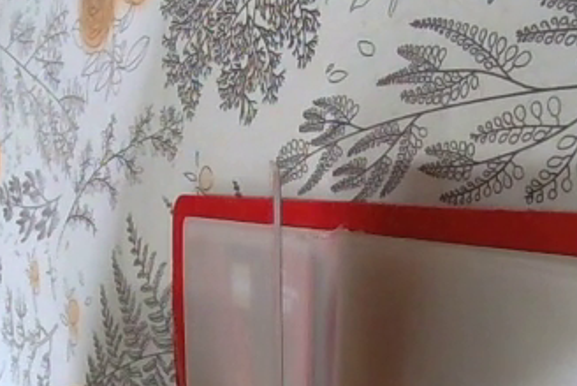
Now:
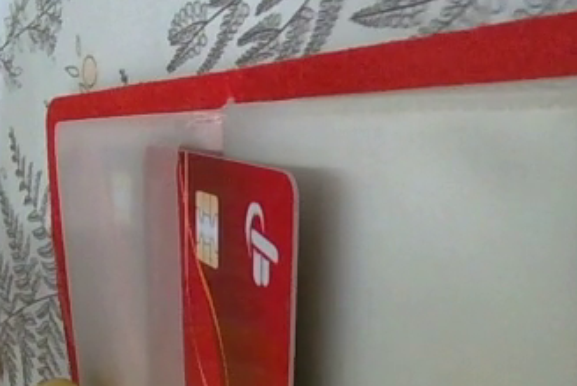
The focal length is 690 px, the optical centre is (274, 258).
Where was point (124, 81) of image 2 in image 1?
[236, 190]
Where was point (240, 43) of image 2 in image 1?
[334, 174]
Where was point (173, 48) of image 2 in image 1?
[279, 170]
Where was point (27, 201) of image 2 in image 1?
[140, 275]
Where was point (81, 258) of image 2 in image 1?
[194, 325]
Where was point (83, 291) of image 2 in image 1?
[193, 352]
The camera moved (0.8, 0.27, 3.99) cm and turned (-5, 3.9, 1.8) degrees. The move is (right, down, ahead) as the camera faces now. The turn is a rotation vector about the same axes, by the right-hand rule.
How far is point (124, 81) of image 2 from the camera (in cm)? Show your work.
In image 1: (236, 190)
Lens distortion: small
Corrected for the turn = (236, 190) rotated by (5, -3.9, -1.8) degrees = (185, 130)
Disparity in x = 185 - 124 = 61 px
Pixels from centre = 185 - 274 = -89 px
Depth = (focal length * move right - pixels from centre * move ahead) / disparity = (690 * 0.8 - (-89) * 3.99) / 61 = (552 - (-355.11)) / 61 = 907.11 / 61 = 14.9 cm
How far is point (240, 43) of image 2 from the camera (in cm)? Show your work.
In image 1: (334, 174)
Lens distortion: small
Corrected for the turn = (334, 174) rotated by (5, -3.9, -1.8) degrees = (284, 111)
Disparity in y = 111 - 43 = 68 px
Pixels from centre = 111 - 258 = -147 px
Depth = (focal length * move down - pixels from centre * move ahead) / disparity = (690 * 0.27 - (-147) * 3.99) / 68 = (186.3 - (-586.53)) / 68 = 772.83 / 68 = 11.4 cm
